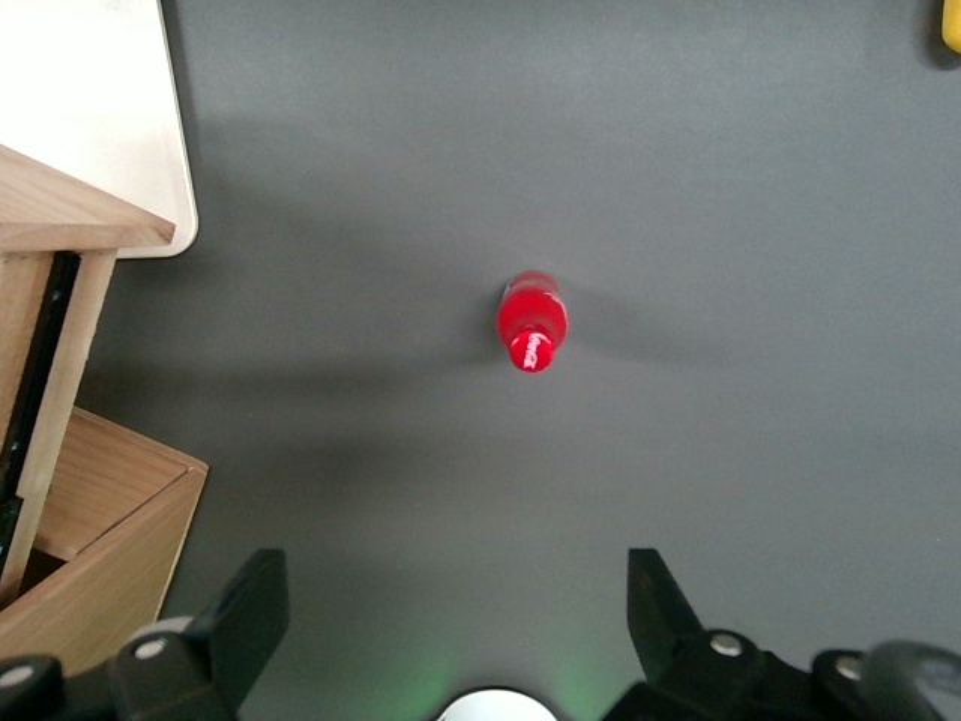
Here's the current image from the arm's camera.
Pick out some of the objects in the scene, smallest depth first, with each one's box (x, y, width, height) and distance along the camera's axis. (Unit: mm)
red bottle: [497, 270, 71, 103], 383 mm
wooden drawer cabinet: [0, 146, 206, 524], 483 mm
white board: [0, 0, 198, 258], 503 mm

